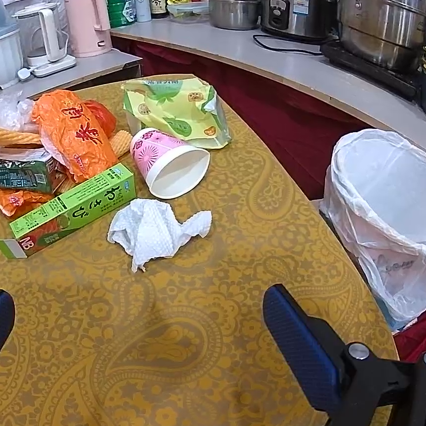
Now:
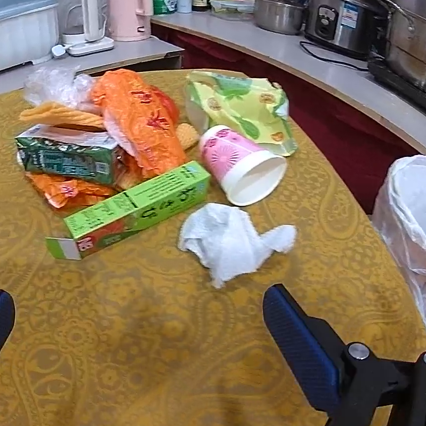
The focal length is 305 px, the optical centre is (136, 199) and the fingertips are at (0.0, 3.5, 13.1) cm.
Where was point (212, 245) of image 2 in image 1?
[131, 235]
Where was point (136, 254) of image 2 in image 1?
[72, 249]
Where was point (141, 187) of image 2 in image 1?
[72, 191]
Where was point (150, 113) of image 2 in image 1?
[79, 126]
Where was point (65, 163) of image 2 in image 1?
[12, 178]
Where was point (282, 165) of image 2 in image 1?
[206, 157]
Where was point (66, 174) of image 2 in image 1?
[14, 187]
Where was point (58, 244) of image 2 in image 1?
[6, 245]
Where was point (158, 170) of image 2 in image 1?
[87, 175]
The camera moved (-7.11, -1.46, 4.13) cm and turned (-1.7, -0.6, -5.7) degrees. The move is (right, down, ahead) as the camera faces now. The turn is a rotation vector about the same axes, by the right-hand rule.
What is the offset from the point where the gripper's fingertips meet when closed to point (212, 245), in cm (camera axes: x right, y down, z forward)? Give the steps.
Same point in image 1: (131, 235)
Lens distortion: small
Corrected for the turn = (131, 235) rotated by (1.7, 0.6, 5.7) degrees = (131, 225)
Disparity in x = 131 - 212 = -81 px
Pixels from centre = 131 - 136 = -5 px
Depth = (focal length * move right - pixels from centre * move ahead) / disparity = (305 * (-7.11) - (-5) * 4.13) / (-81) = (-2168.55 - (-20.65)) / (-81) = -2147.9 / (-81) = 26.5 cm
Right of the camera ~ 6.8 cm
Down from the camera ~ 4.2 cm
From the fingertips = (right, down, depth) - fingertips = (6.8, 4.2, 26.5) - (0.0, 3.5, 13.1) = (6.8, 0.7, 13.4) cm
Between the fingers? no
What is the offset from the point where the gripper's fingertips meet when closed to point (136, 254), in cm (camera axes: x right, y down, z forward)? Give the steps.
Same point in image 1: (72, 249)
Lens distortion: small
Corrected for the turn = (72, 249) rotated by (1.7, 0.6, 5.7) degrees = (71, 233)
Disparity in x = 71 - 136 = -65 px
Pixels from centre = 71 - 136 = -65 px
Depth = (focal length * move right - pixels from centre * move ahead) / disparity = (305 * (-7.11) - (-65) * 4.13) / (-65) = (-2168.55 - (-268.45)) / (-65) = -1900.1 / (-65) = 29.2 cm
Right of the camera = (x - centre x) * depth / focal length = (136 - 136) * 29.2 / 305 = 0.0 cm
Down from the camera = (y - centre y) * depth / focal length = (254 - 199) * 29.2 / 305 = 5.3 cm
From the fingertips = (right, down, depth) - fingertips = (0.0, 5.3, 29.2) - (0.0, 3.5, 13.1) = (0.0, 1.8, 16.1) cm
Between the fingers? no
